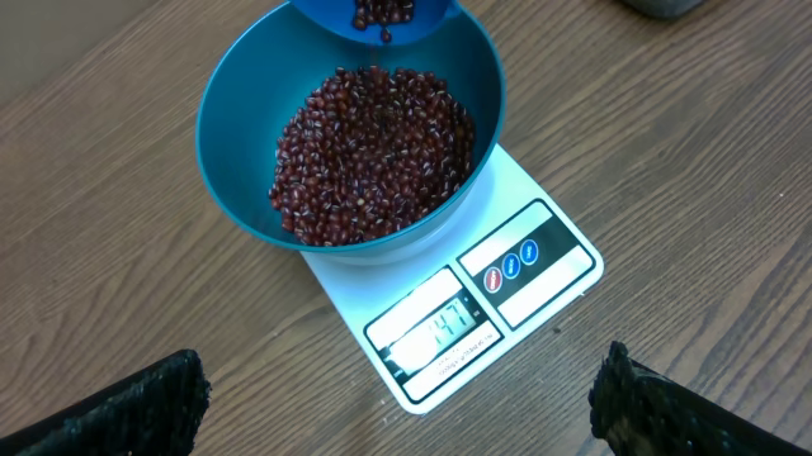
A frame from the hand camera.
The distance between the camera and the blue scoop at pixel (336, 20) comes out to 10.0 inches.
The off-center distance of the blue scoop at pixel (336, 20) from the gripper centerline is 1.7 inches to the left.
The fingertips lie closer to one of the bowl at pixel (286, 55) and the white scale at pixel (440, 305): the white scale.
